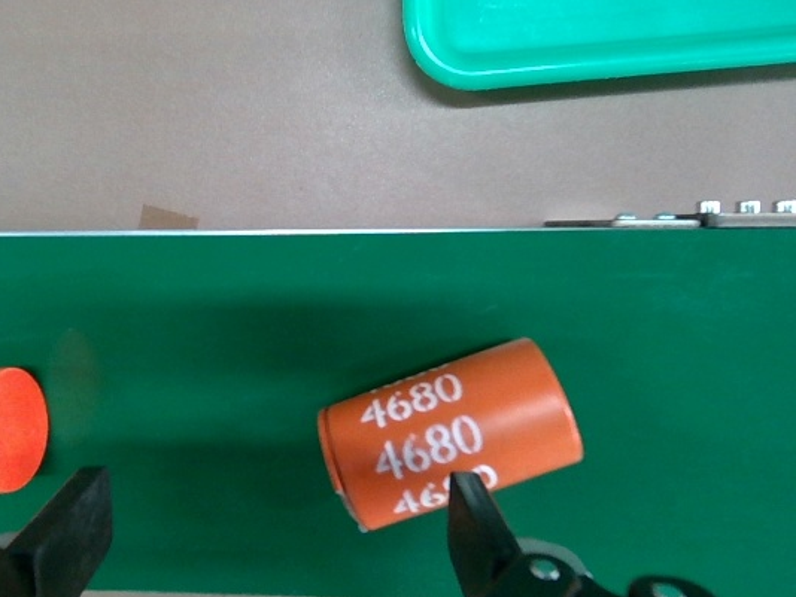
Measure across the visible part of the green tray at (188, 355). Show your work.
Physical span ≈ 14.4 cm
Edges: (318, 235), (318, 594)
Span in pixels = 594 − 235 = 359 px
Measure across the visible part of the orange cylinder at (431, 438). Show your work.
Physical span ≈ 8.3 cm
Edges: (329, 473), (564, 395)
Span in pixels = √((564 − 329)² + (473 − 395)²) = 248 px
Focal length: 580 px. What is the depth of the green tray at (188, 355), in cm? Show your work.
Depth = focal length × physical span / span in pixels = 580 × 14.4 / 359 = 23.3 cm
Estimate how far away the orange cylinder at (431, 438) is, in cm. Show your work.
Depth = focal length × physical span / span in pixels = 580 × 8.3 / 248 = 19.4 cm
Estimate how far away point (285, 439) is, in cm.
22.7
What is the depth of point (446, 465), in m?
0.192
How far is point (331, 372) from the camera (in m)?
0.223
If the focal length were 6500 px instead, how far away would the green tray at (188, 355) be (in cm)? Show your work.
Depth = focal length × physical span / span in pixels = 6500 × 14.4 / 359 = 260.7 cm
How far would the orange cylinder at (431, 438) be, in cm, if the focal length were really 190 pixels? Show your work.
Depth = focal length × physical span / span in pixels = 190 × 8.3 / 248 = 6.4 cm
